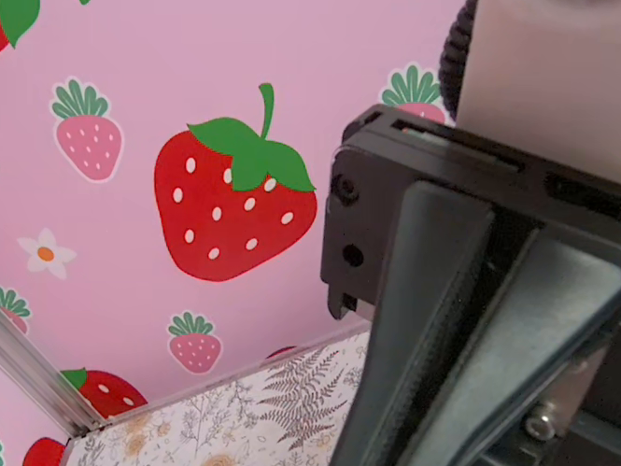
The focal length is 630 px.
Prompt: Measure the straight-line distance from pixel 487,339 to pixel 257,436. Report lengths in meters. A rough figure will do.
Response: 0.54 meters

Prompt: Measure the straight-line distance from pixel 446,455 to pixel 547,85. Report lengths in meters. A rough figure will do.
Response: 0.08 meters

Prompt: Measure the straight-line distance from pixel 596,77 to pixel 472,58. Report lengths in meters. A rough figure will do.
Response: 0.03 meters

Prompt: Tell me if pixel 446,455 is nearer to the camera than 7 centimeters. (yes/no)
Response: No

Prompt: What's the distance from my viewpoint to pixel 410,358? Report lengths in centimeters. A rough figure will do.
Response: 12 centimeters

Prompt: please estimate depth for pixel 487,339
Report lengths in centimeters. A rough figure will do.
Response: 12 centimeters

